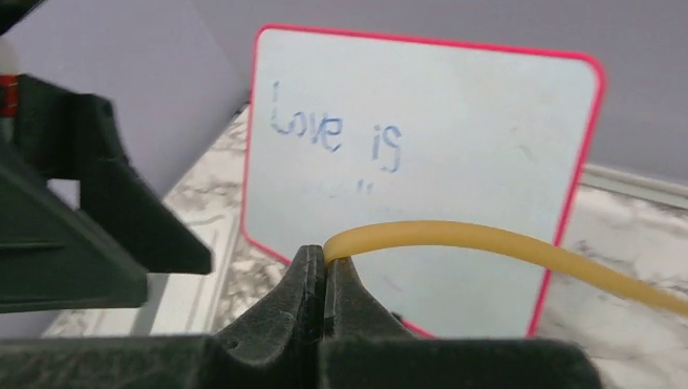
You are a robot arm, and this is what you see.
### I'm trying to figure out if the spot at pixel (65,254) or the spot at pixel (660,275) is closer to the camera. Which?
The spot at pixel (65,254).

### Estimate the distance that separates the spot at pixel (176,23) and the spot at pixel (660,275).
0.807 meters.

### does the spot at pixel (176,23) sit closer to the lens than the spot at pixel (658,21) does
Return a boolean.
False

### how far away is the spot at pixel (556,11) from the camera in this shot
0.453 meters.

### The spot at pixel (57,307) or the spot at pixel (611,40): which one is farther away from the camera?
The spot at pixel (611,40).

